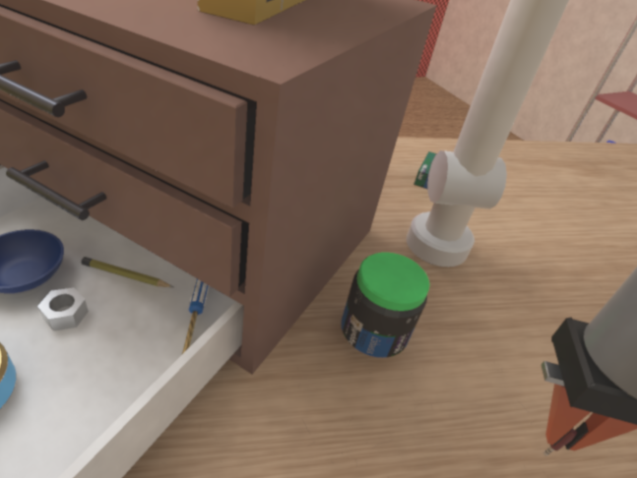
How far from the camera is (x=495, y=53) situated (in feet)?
1.62

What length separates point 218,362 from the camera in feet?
1.42

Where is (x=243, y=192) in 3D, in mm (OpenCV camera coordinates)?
(-57, -35, 333)

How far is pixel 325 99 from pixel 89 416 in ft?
1.11

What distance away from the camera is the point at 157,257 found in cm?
54.4

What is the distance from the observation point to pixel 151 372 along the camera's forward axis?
0.43m

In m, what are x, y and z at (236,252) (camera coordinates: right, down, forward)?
(-0.068, 0.011, 0.361)

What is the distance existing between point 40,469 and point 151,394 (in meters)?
0.11

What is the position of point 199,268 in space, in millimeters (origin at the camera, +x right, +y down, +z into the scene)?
(-106, 27, 388)

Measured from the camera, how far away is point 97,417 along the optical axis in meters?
0.39

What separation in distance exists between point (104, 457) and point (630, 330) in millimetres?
355

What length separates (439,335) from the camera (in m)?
0.55

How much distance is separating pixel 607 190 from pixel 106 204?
0.89 metres

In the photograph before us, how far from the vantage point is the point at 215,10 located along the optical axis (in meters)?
0.35

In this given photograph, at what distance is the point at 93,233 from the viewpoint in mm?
557

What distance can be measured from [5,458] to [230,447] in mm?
184

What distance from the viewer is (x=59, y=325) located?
1.440 feet
